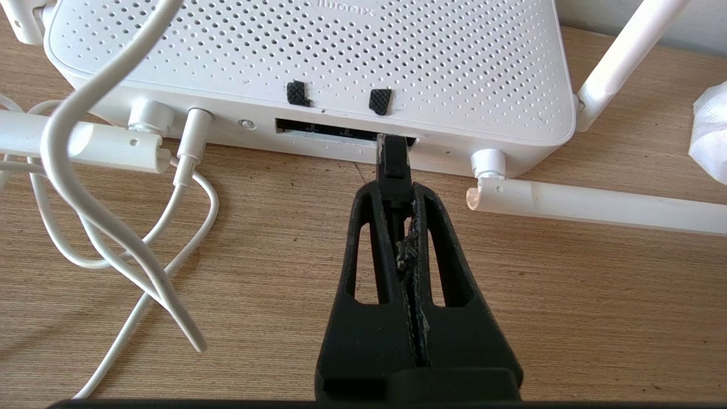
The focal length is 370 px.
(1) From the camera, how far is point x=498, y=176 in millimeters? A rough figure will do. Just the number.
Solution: 161
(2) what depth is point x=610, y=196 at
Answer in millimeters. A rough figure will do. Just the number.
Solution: 164
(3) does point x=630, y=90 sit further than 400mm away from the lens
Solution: Nope.
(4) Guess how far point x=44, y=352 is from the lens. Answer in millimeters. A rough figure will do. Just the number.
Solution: 133
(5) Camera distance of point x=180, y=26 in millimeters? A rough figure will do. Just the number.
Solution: 146
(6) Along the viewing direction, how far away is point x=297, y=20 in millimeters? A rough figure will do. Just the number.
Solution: 156
